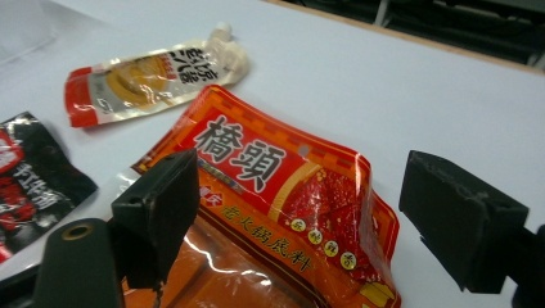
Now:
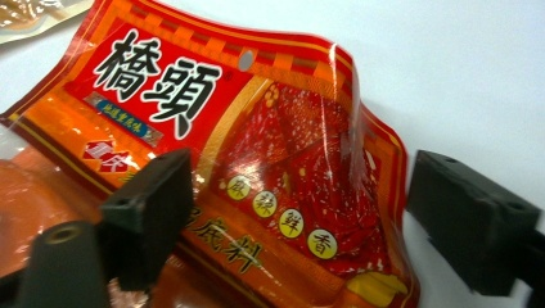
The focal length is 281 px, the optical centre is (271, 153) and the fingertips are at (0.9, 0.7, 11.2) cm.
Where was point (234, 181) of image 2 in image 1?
[295, 221]
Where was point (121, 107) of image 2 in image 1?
[215, 166]
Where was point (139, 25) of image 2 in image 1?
[227, 113]
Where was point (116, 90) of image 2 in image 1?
[211, 154]
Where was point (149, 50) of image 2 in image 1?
[234, 131]
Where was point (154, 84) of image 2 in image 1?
[239, 154]
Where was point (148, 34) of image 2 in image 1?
[233, 120]
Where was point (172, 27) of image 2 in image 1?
[251, 118]
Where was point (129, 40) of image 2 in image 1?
[219, 122]
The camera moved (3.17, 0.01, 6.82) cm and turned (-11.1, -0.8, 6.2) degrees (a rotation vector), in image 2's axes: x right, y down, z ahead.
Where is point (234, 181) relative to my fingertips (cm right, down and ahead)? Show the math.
In image 1: (295, 221)
Lens distortion: small
Without the rotation = (295, 221) rotated by (11.1, 0.8, -6.2) degrees = (302, 162)
Disparity in x = 302 − 234 = 68 px
Pixels from centre = 302 − 271 = 31 px
Depth = (focal length × move right − pixels from centre × move ahead) / disparity = (281 × 3.17 − 31 × 6.82) / 68 = (890.77 − 211.42) / 68 = 679.35 / 68 = 10.0 cm
Right of the camera = (x − centre x) × depth / focal length = (234 − 271) × 10.0 / 281 = -1.3 cm
Down from the camera = (y − centre y) × depth / focal length = (181 − 153) × 10.0 / 281 = 1.0 cm
Offset = (right, down, depth) − fingertips = (-1.3, 1.0, 10.0) − (0.9, 0.7, 11.2) = (-2.2, 0.3, -1.2) cm
Would closing now pinch that exact spot? maybe
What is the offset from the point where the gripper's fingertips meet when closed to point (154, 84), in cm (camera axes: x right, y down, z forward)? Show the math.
In image 1: (239, 154)
Lens distortion: small
Without the rotation = (239, 154) rotated by (11.1, 0.8, -6.2) degrees = (240, 102)
Disparity in x = 240 − 154 = 86 px
Pixels from centre = 240 − 271 = -31 px
Depth = (focal length × move right − pixels from centre × move ahead) / disparity = (281 × 3.17 − (-31) × 6.82) / 86 = (890.77 − (-211.42)) / 86 = 1102.19 / 86 = 12.8 cm
Right of the camera = (x − centre x) × depth / focal length = (154 − 271) × 12.8 / 281 = -5.3 cm
Down from the camera = (y − centre y) × depth / focal length = (84 − 153) × 12.8 / 281 = -3.1 cm
Offset = (right, down, depth) − fingertips = (-5.3, -3.1, 12.8) − (0.9, 0.7, 11.2) = (-6.2, -3.8, 1.6) cm
Would closing now pinch that exact spot? no
